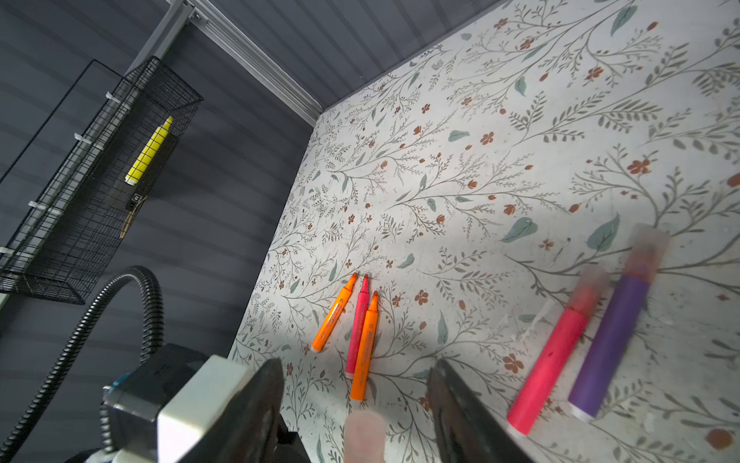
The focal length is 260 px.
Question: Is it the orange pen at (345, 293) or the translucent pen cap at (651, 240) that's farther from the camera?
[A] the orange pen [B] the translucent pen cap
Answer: A

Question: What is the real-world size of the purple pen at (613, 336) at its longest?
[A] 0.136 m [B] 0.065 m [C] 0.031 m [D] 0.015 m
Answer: A

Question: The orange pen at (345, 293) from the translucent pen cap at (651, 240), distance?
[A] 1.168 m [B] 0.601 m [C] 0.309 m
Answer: C

